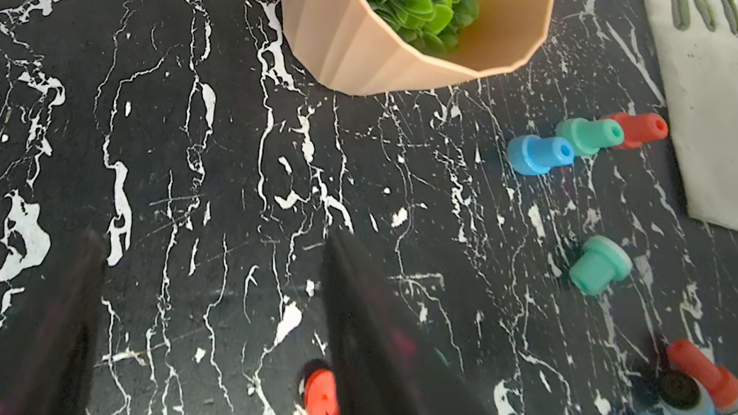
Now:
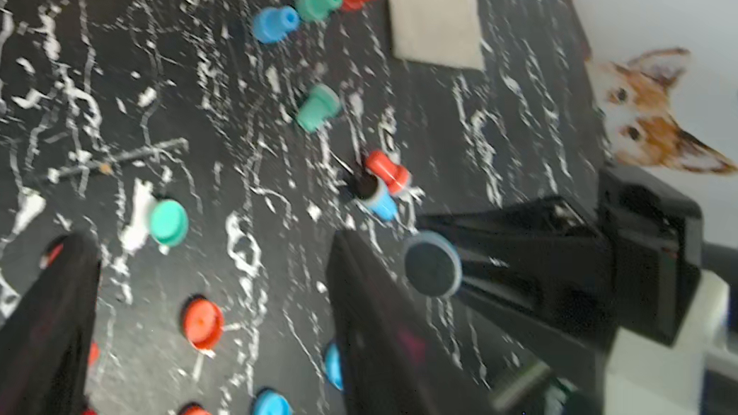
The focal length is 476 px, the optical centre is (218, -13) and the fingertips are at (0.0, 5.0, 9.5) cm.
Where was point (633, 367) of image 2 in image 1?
out of view
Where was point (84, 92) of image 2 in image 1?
[338, 201]
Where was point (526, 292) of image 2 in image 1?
out of view
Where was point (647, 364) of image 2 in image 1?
out of view
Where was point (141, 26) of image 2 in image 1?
[391, 138]
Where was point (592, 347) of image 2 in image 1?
out of view
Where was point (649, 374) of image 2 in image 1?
out of view
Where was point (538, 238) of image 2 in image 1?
out of view
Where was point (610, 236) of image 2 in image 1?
out of view
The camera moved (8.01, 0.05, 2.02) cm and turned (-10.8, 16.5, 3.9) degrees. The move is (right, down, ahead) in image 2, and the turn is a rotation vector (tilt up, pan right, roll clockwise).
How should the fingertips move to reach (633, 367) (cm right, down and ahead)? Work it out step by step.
In image 1: out of view, so can't triangulate
Depth ~ 14.2 cm
Right of the camera ~ 12.5 cm
Down from the camera ~ 10.6 cm
From the fingertips = (right, down, depth) - fingertips = (12.5, 10.6, 14.2) - (0.0, 5.0, 9.5) = (12.5, 5.6, 4.7) cm
Between the fingers? no
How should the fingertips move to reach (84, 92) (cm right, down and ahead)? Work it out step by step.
In image 1: (338, 201)
Lens distortion: small
Corrected for the turn = (338, 201) rotated by (10.8, -16.5, -3.9) degrees = (205, 92)
Parallax in x = 205 - 84 = 121 px
Pixels from centre = 205 - 218 = -13 px
Depth = (focal length * move right - pixels from centre * move ahead) / parallax = (476 * 8.01 - (-13) * 2.02) / 121 = (3812.76 - (-26.26)) / 121 = 3839.02 / 121 = 31.7 cm
Right of the camera ~ -8.9 cm
Down from the camera ~ 6.5 cm
From the fingertips = (right, down, depth) - fingertips = (-8.9, 6.5, 31.7) - (0.0, 5.0, 9.5) = (-8.9, 1.5, 22.2) cm
Between the fingers? no
